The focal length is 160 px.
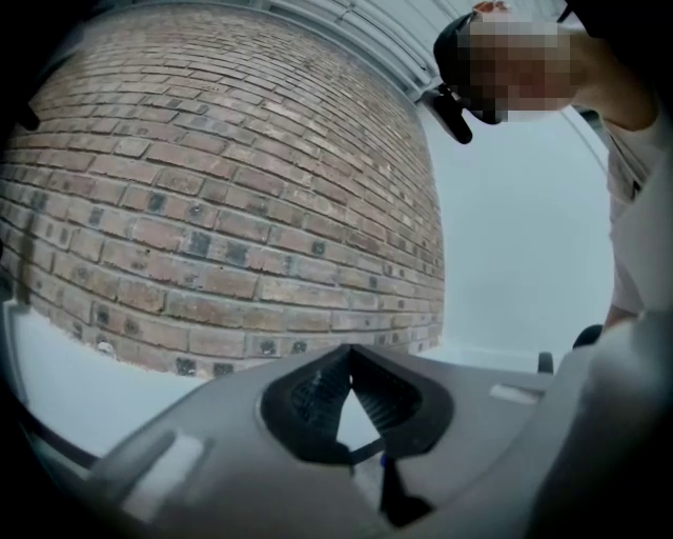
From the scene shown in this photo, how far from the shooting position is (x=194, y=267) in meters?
0.231

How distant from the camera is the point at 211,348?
0.230 metres

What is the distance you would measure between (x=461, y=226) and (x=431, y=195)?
0.259m

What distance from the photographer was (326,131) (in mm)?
437

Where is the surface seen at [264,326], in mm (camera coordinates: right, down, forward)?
(-156, 121, 294)

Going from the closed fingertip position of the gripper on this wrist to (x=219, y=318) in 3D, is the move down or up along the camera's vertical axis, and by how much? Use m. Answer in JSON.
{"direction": "down", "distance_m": 0.042}

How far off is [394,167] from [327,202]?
461mm

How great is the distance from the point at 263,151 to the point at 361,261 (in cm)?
39.7

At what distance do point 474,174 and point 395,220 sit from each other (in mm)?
764

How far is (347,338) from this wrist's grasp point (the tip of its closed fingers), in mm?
324

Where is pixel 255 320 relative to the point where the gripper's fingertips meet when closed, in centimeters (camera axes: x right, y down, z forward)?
(-17.9, 5.3, 17.5)

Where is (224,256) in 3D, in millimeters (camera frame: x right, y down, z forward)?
(-224, -21, 265)

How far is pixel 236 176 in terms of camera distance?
28.3 centimetres

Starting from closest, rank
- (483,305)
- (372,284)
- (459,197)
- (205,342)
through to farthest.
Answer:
(205,342)
(372,284)
(483,305)
(459,197)

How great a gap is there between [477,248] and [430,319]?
46.6 centimetres

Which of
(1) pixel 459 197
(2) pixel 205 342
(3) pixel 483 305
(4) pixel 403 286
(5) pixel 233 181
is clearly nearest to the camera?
(2) pixel 205 342

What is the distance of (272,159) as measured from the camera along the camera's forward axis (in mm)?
333

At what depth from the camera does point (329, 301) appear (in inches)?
15.21

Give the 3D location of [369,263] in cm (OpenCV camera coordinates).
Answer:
(8.7, -1.2, 47.7)

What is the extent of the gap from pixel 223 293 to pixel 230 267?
50 mm

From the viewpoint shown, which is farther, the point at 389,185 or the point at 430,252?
the point at 430,252

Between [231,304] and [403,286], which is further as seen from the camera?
[403,286]

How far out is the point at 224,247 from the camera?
266mm

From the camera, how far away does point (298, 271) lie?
1.145ft

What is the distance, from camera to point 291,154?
0.363 meters

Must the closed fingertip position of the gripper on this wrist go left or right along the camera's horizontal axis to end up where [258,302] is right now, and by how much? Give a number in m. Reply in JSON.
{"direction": "left", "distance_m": 0.174}

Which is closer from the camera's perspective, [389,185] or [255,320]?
[255,320]
